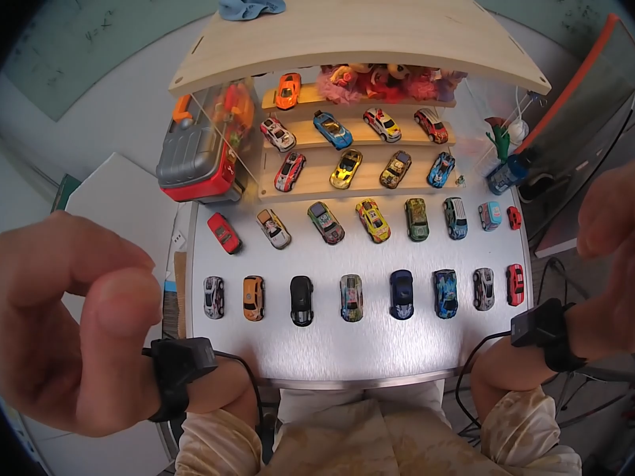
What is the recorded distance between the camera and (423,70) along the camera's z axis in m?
0.26

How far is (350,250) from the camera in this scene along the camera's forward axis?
0.35 metres

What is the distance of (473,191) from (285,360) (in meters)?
0.41

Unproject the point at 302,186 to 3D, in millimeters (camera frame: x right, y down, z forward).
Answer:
(-23, -77, 364)

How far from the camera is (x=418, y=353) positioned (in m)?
0.30

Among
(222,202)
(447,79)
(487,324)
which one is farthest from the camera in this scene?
(222,202)

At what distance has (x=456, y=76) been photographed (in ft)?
0.75

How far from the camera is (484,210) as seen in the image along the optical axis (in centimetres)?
31.9

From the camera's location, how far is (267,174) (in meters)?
0.38

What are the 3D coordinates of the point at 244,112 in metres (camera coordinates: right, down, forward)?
(-0.116, -0.194, 0.332)

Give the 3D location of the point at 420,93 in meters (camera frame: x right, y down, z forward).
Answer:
(0.140, -0.202, 0.272)

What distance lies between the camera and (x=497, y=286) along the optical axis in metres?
0.31

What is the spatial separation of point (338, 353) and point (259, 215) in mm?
232

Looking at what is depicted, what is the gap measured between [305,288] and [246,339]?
126 millimetres

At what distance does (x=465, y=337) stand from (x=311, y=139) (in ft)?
1.24

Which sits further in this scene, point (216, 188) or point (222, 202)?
point (222, 202)

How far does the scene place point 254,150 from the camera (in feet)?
1.27

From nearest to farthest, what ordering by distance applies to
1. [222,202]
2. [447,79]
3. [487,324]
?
[447,79]
[487,324]
[222,202]

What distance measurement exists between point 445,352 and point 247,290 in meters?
0.31

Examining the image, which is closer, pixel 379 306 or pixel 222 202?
pixel 379 306

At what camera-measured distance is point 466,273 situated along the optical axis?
319 millimetres

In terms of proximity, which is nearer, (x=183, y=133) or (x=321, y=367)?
(x=183, y=133)

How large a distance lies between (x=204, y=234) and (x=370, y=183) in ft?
0.93
